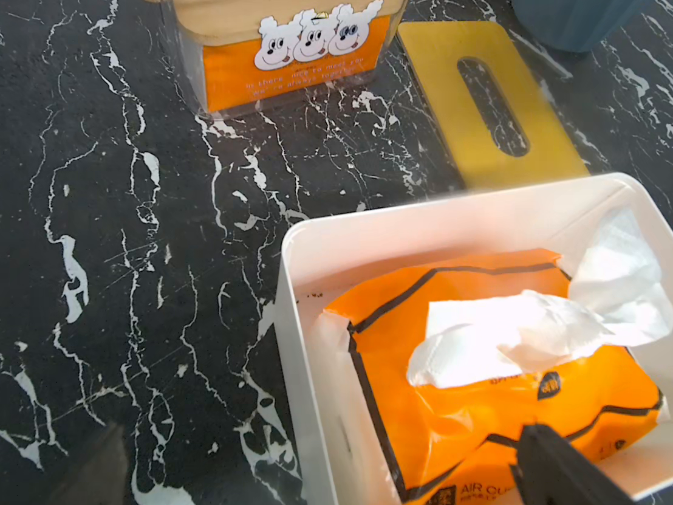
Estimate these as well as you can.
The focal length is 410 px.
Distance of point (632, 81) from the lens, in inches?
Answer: 16.7
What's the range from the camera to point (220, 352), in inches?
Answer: 9.3
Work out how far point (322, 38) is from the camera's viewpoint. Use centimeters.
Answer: 27.2
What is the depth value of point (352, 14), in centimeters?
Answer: 26.6
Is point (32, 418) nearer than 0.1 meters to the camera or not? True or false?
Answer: False
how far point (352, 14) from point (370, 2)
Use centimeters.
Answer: 1.5
